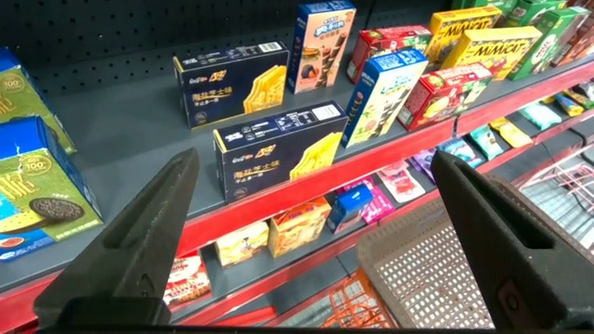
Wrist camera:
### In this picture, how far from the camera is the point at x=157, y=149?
452 mm

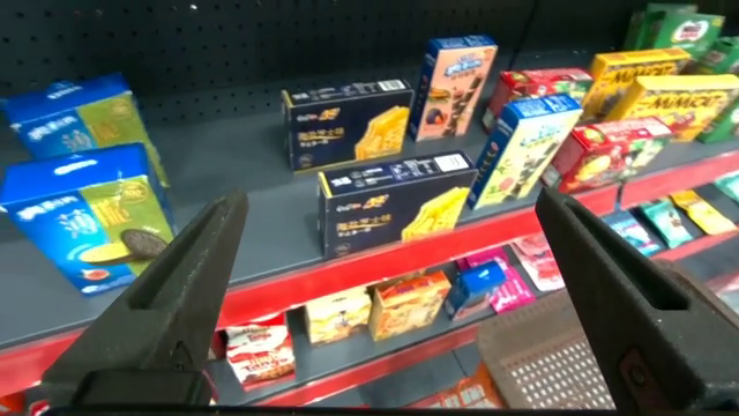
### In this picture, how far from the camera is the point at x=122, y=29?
474 mm

